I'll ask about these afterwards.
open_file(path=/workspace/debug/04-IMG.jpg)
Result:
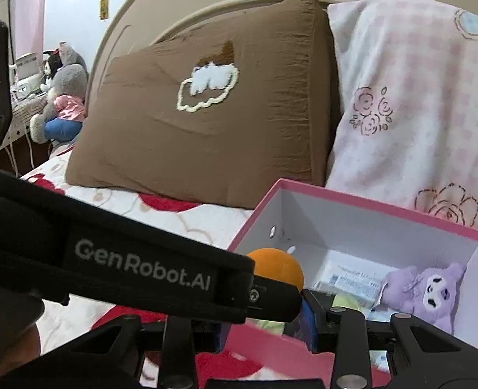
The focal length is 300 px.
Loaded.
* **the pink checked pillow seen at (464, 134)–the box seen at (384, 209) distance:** 147 millimeters
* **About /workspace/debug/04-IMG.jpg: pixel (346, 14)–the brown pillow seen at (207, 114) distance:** 281 millimeters
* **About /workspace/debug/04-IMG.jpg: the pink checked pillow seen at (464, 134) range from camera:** 283 millimeters
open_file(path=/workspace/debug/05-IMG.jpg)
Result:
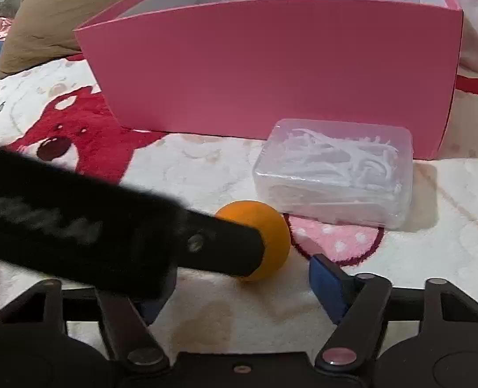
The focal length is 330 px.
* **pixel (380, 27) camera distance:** 150 millimeters
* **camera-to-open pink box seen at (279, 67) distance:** 196 millimeters
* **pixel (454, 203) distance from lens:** 169 millimeters
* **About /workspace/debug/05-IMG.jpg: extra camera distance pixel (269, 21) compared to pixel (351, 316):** 100 millimeters
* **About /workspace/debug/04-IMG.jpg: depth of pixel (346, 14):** 361 millimeters
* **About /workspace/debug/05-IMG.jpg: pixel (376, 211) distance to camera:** 167 millimeters
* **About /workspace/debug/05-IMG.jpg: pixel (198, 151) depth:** 257 millimeters
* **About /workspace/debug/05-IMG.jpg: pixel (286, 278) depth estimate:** 163 millimeters
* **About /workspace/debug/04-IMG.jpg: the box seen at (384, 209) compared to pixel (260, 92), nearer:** the box seen at (384, 209)
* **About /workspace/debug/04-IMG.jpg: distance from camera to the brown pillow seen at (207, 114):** 494 millimeters
